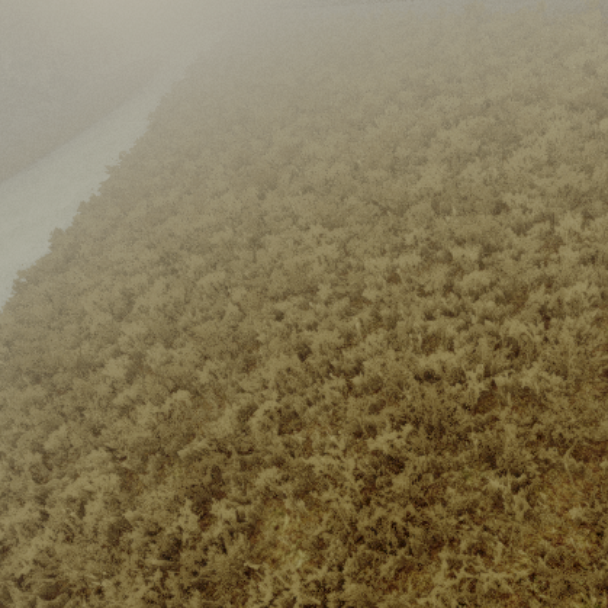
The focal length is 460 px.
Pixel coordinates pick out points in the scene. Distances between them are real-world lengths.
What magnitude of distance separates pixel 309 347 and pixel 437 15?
21.6m

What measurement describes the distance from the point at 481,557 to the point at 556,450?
137 cm

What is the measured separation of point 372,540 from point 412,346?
285 centimetres

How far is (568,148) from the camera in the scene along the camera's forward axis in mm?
8641

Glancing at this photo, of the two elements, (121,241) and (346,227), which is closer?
(346,227)

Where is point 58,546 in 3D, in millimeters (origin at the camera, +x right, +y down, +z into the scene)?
(-2977, 3009, 5886)

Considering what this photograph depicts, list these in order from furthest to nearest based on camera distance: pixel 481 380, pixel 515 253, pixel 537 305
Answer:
1. pixel 515 253
2. pixel 537 305
3. pixel 481 380

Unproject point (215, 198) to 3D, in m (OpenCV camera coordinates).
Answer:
(-2.43, -2.97, 13.96)

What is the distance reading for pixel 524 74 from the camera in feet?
42.1

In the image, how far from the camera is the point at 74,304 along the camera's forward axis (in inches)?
502

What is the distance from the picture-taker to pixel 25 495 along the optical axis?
7809 millimetres

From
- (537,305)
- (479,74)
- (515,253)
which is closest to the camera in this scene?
(537,305)

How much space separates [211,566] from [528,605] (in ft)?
11.3

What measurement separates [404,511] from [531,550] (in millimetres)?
1312

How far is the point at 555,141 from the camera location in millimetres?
9259

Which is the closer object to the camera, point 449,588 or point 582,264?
point 449,588

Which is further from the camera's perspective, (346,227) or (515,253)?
(346,227)

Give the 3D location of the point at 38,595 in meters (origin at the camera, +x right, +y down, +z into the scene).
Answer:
(-3.39, 3.80, 6.16)
